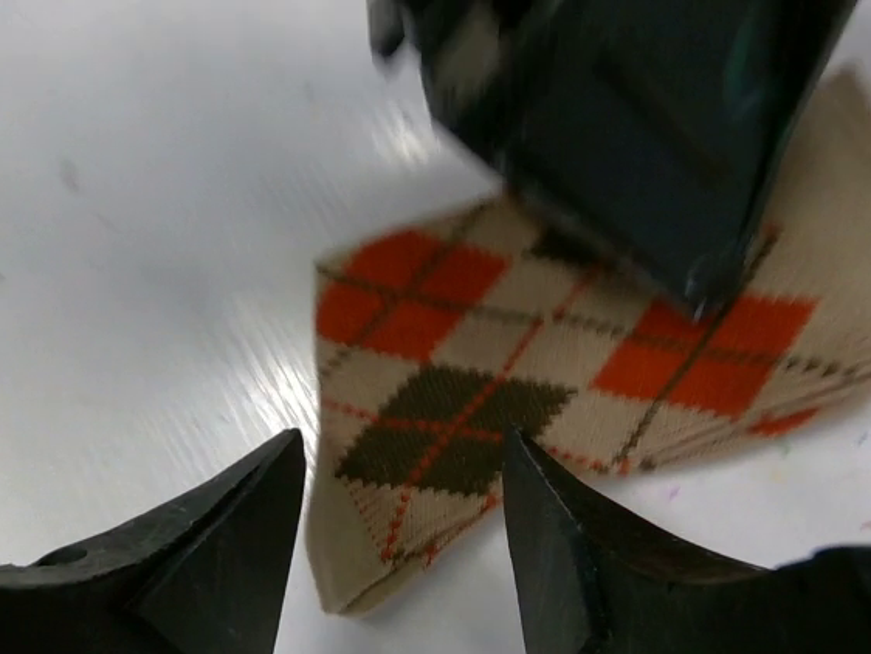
Q: How far to the left or right of where the gripper is pointing is the tan-brown argyle sock?
A: 0.6 inches right.
Q: What forward advance puts the fingertips level with the tan-brown argyle sock?
A: 1.3 inches.
